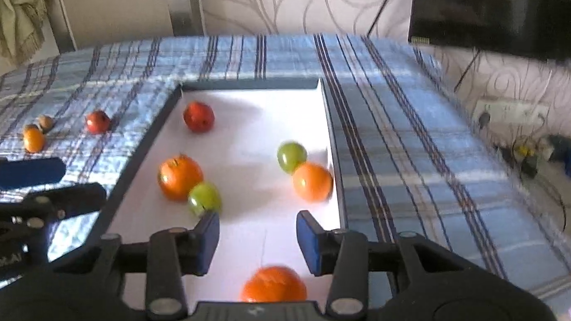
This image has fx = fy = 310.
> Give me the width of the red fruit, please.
Approximately 0.04m
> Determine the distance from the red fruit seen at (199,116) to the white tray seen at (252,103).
Approximately 0.07m
